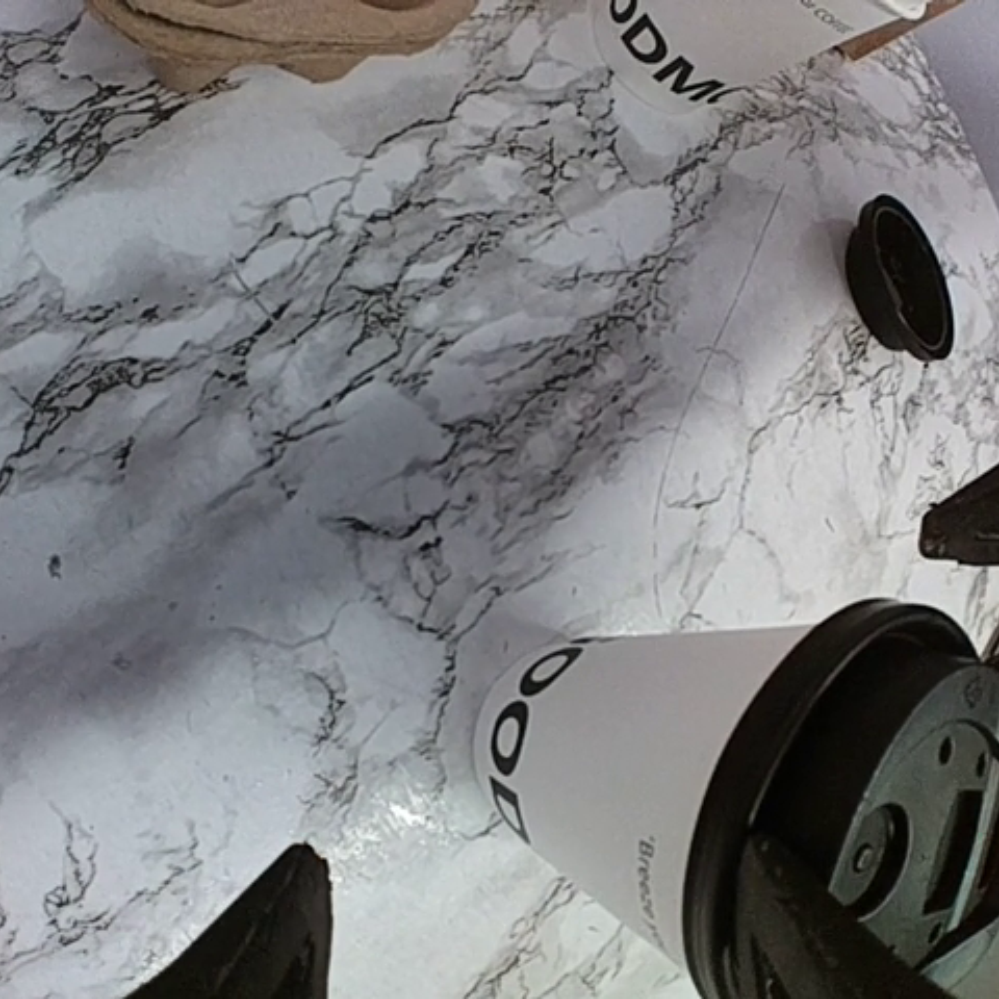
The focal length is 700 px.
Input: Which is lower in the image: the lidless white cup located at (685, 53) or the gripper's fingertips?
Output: The gripper's fingertips.
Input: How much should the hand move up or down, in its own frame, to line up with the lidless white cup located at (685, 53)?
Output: Up: 5.9 in.
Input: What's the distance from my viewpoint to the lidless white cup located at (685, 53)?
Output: 8.5 in.
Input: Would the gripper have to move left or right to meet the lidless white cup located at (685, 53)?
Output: Right.
